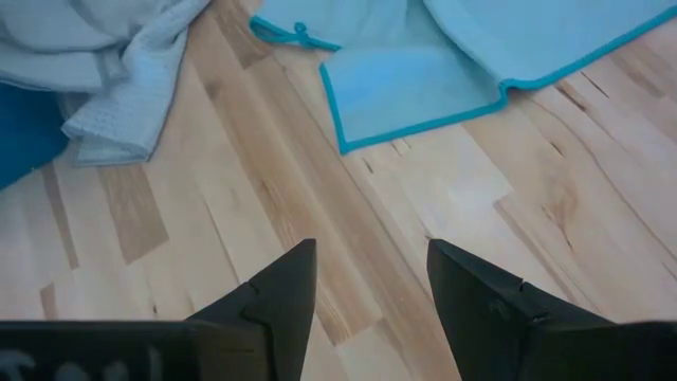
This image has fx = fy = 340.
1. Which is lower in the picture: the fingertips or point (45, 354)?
In the picture, point (45, 354) appears lower than the fingertips.
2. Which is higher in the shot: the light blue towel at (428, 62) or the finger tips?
The light blue towel at (428, 62) is higher in the shot.
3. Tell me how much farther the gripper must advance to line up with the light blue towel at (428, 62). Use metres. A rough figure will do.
Around 0.22 m to go.
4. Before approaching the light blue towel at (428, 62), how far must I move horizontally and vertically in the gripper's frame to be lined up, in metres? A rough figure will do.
Go 0.07 m to the right and 0.06 m up.
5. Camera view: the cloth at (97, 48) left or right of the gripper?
Should be left.
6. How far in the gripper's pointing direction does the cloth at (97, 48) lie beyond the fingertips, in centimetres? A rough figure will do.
Looks like 29 cm.
